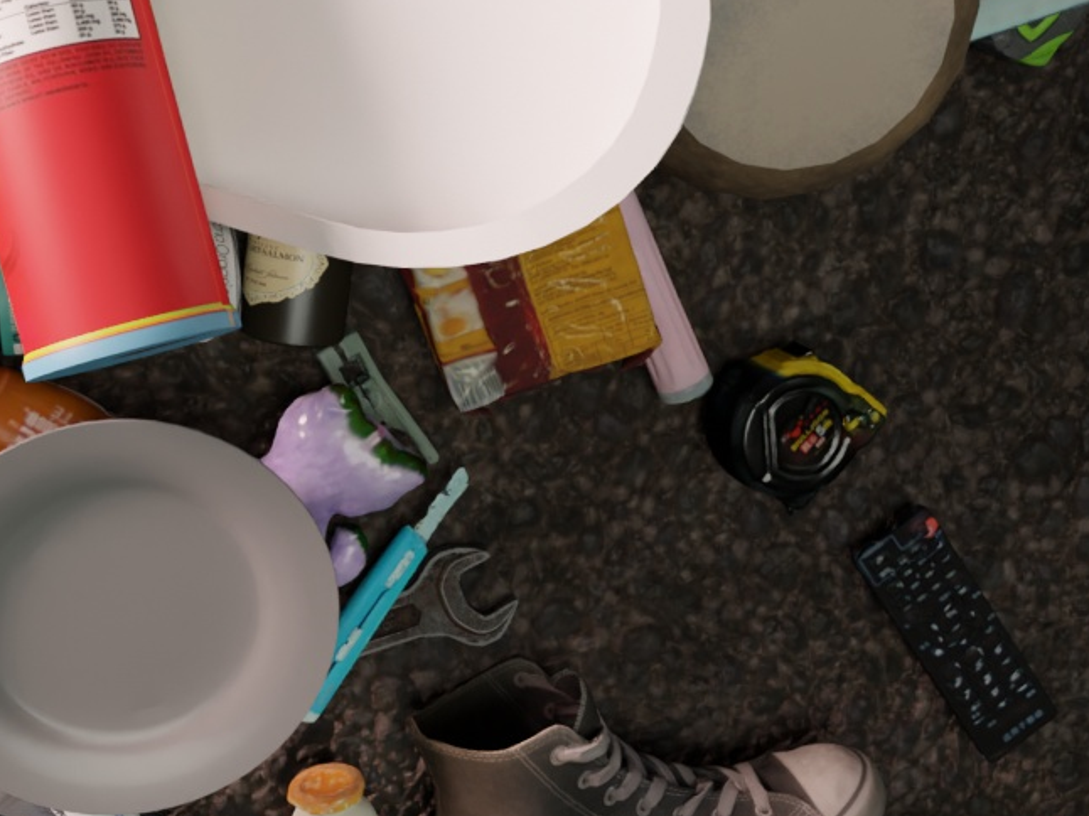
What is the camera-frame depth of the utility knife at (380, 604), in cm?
70.8
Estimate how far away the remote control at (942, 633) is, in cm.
79.4
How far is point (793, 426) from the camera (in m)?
0.70
